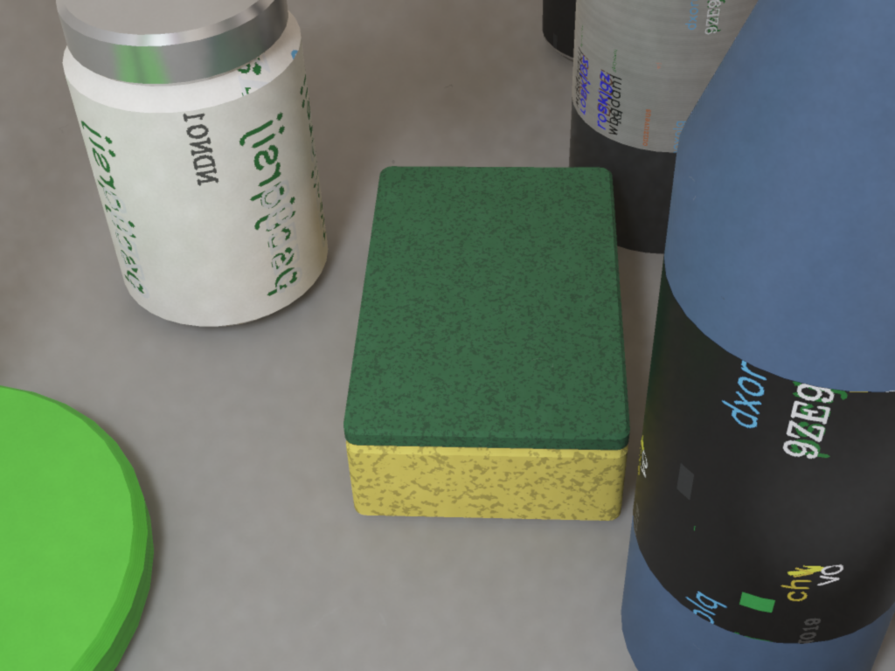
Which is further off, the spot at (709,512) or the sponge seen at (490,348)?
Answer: The sponge seen at (490,348).
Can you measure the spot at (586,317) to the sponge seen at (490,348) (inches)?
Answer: Approx. 1.1 inches.
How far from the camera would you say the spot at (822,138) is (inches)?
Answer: Approx. 7.0 inches.
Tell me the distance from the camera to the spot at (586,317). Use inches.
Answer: Approx. 13.0 inches.
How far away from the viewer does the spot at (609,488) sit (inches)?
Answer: Approx. 12.3 inches.
